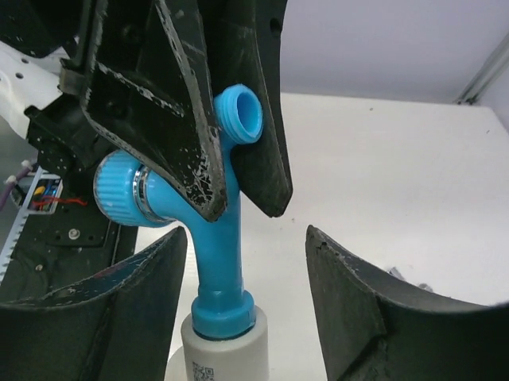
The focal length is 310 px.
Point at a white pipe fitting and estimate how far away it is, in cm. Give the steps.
Location: (227, 352)
Endpoints: (182, 343), (267, 343)
Span in the image = 267 - 182 = 85 px
Real span ~ 3.4 cm
Depth = focal length * real span / span in the image = 310 * 3.4 / 85 = 12.4 cm
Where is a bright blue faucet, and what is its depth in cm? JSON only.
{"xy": [219, 239], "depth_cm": 11.8}
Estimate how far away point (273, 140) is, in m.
0.115
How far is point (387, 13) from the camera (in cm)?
57.8
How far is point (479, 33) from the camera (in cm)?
62.0
